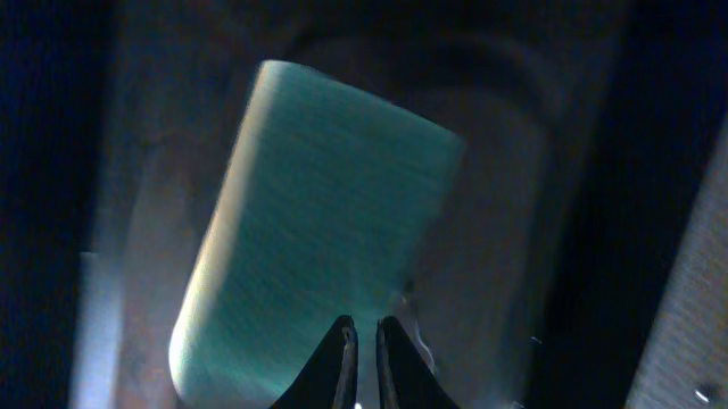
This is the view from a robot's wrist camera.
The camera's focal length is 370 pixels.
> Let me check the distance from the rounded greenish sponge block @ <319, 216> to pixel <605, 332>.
approximately 12.4 cm
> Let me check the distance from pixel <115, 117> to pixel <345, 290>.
approximately 10.1 cm
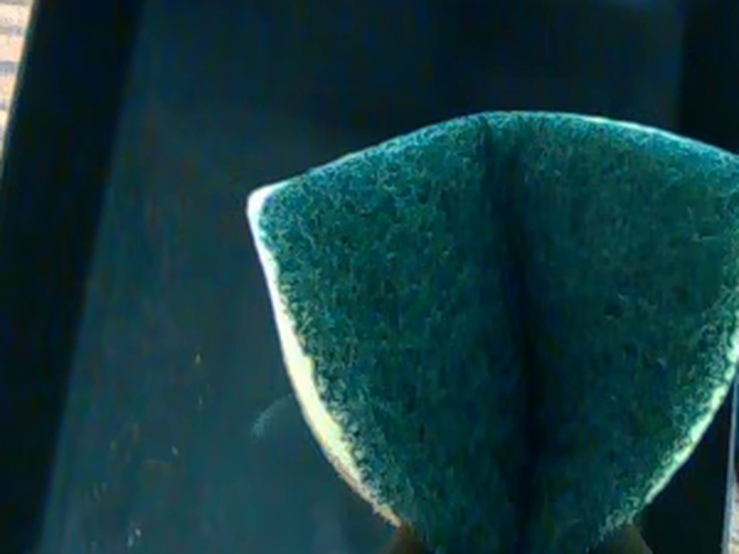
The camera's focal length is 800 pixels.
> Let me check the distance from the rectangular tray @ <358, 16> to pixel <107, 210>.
approximately 9.4 cm
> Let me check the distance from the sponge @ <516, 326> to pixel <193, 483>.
approximately 17.2 cm
